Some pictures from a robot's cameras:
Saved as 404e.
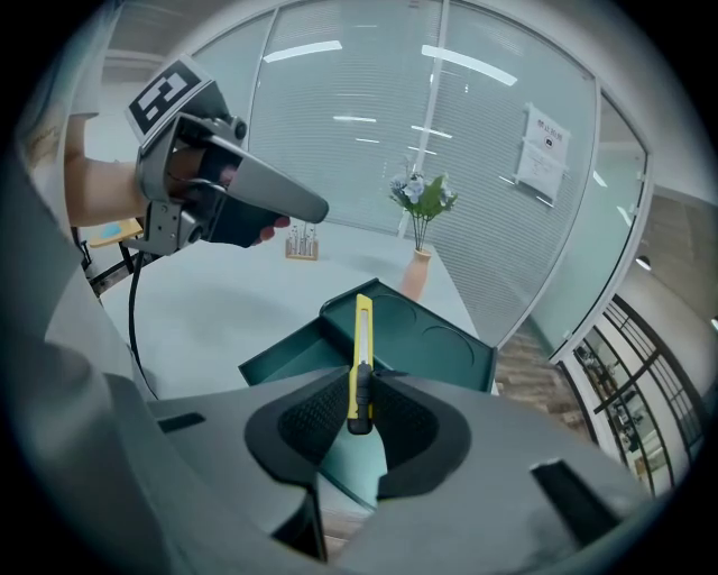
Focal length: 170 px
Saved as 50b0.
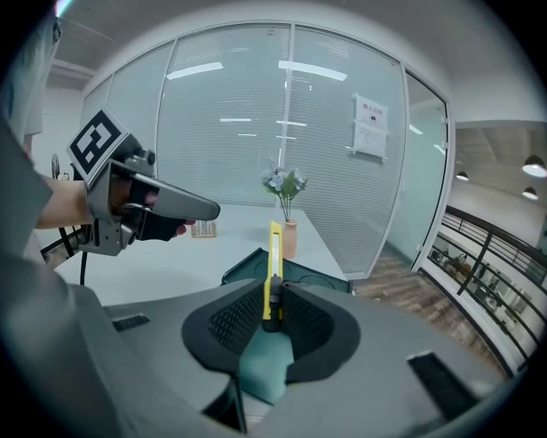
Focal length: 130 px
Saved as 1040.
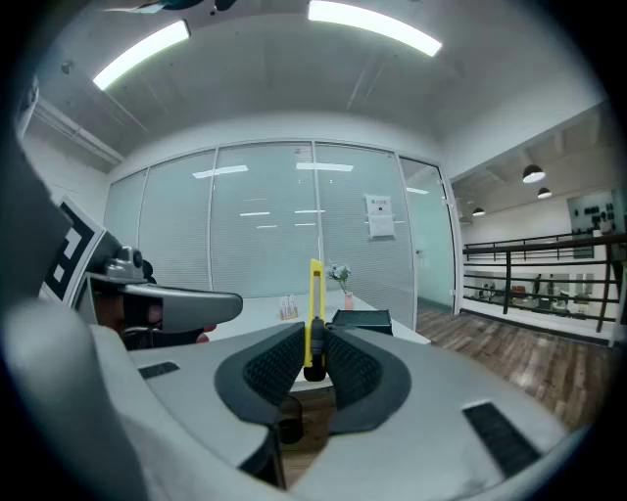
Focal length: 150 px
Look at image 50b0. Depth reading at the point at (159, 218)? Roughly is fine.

approximately 14 cm

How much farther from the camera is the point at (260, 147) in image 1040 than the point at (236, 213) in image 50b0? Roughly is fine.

55 cm

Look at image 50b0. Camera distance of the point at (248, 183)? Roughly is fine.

approximately 99 cm

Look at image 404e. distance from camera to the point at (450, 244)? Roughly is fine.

approximately 92 cm

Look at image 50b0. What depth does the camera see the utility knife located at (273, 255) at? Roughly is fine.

approximately 13 cm

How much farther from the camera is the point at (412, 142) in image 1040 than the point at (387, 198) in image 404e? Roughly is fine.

84 cm

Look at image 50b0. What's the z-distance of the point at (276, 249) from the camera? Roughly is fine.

approximately 13 cm

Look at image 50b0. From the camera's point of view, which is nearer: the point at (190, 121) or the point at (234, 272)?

the point at (234, 272)

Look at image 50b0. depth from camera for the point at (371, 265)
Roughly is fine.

approximately 131 cm

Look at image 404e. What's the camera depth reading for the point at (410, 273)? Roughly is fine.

approximately 40 cm

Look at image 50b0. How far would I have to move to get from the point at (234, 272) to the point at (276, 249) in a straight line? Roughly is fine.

approximately 19 cm

